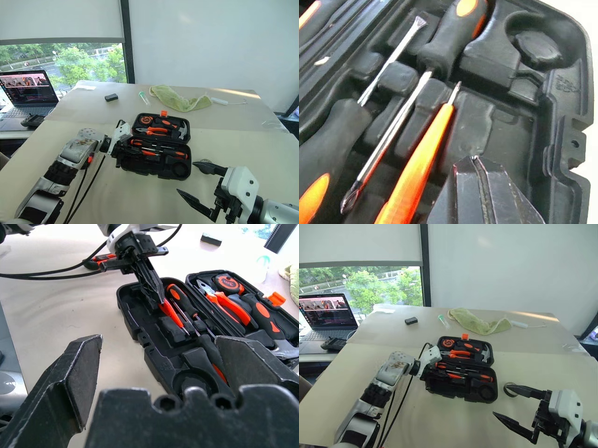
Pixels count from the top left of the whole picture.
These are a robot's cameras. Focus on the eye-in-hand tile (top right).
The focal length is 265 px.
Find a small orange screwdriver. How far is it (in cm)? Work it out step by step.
Location: (403, 221)
Opposite edges: (385, 203), (413, 217)
Apparent size = √((413 - 385)² + (217 - 203)²) = 31 px
Actual size ≈ 1.3 cm
Distance from the camera = focal length × actual size / apparent size = 265 × 1.3 / 31 = 11.1 cm
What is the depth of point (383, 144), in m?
0.12
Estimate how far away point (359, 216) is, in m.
0.11
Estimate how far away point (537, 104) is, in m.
0.17
